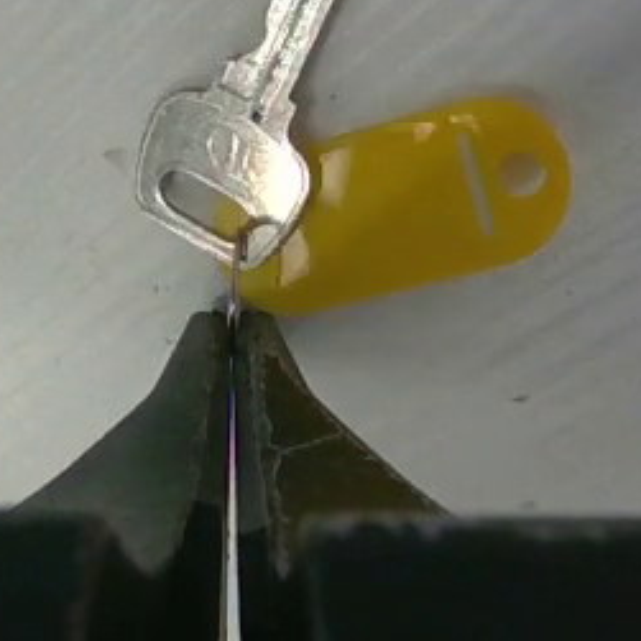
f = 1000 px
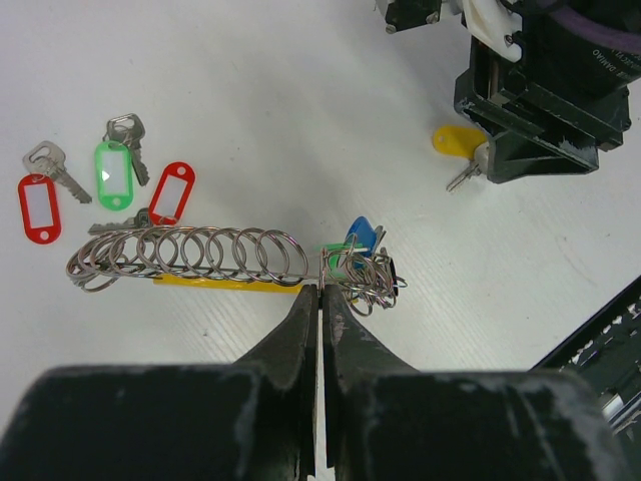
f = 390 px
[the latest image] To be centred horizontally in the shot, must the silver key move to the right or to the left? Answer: right
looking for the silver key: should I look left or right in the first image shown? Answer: left
